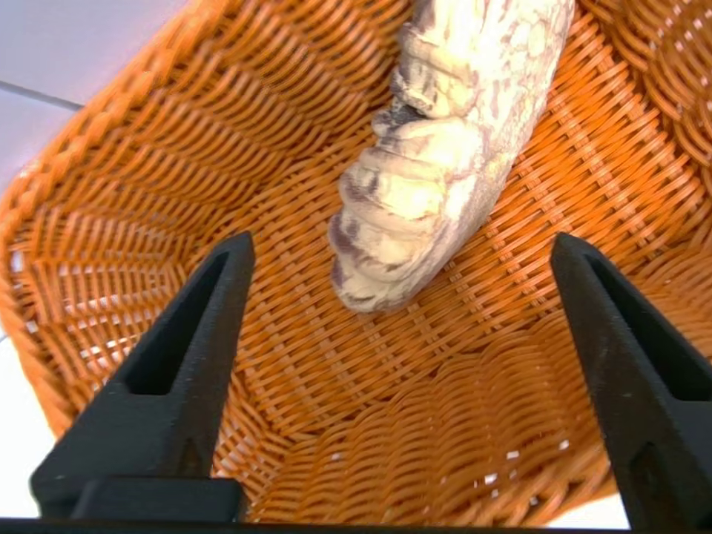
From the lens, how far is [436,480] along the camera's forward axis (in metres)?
0.162

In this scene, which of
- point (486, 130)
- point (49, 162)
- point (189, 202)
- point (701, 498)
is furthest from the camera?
point (189, 202)

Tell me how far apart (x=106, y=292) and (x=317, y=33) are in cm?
15.6

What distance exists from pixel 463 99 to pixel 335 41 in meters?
0.066

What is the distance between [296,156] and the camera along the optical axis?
241 mm

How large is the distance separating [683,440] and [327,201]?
0.623 feet

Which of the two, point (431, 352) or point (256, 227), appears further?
point (256, 227)

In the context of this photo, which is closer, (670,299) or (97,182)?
(670,299)

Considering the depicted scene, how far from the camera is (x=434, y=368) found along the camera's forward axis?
0.744 feet

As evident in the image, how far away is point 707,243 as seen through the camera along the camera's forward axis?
0.583 feet

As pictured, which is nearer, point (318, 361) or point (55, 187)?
point (55, 187)

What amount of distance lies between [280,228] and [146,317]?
0.270 feet

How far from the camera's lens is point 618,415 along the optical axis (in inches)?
3.41

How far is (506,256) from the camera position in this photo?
21.5 centimetres

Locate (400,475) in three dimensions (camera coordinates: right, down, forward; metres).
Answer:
(0.016, 0.077, 0.176)

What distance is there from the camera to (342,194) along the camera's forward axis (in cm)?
17.6

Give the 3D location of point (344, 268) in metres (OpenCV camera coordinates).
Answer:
(-0.004, 0.000, 0.179)

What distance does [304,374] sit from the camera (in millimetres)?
246

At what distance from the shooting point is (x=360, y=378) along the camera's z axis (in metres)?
0.238

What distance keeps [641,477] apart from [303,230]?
7.40 inches

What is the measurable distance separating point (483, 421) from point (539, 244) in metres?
0.083

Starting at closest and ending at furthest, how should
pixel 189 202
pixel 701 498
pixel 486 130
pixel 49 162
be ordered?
pixel 701 498
pixel 486 130
pixel 49 162
pixel 189 202

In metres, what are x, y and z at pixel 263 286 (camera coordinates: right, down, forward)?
(-0.048, 0.010, 0.251)
